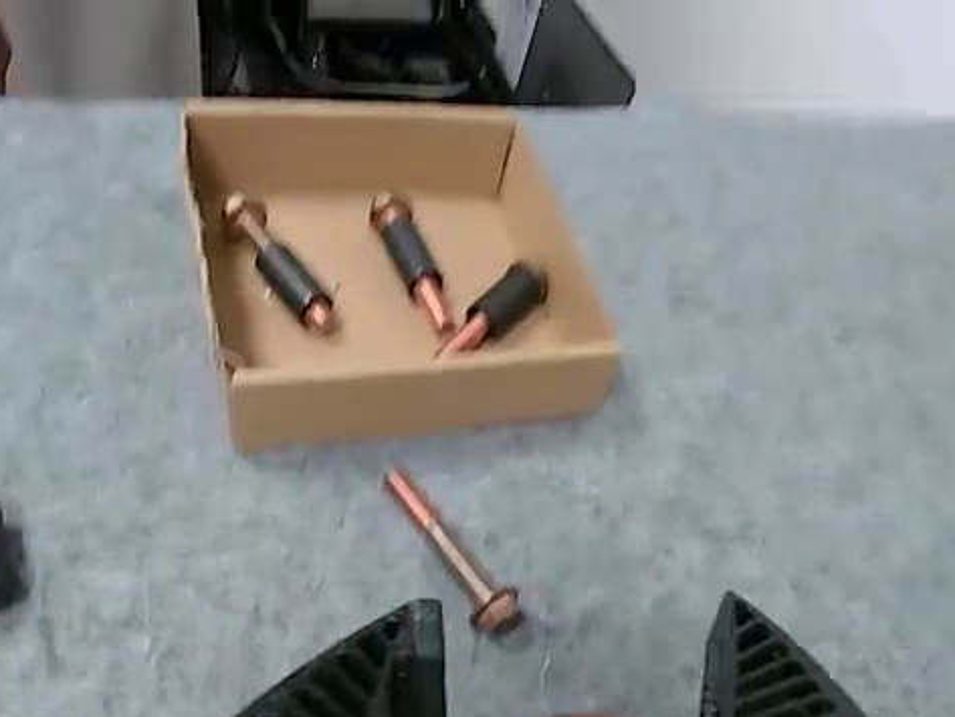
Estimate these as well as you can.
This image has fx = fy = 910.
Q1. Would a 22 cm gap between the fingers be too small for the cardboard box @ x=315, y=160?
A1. no

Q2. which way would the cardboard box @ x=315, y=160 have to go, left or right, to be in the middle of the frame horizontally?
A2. right

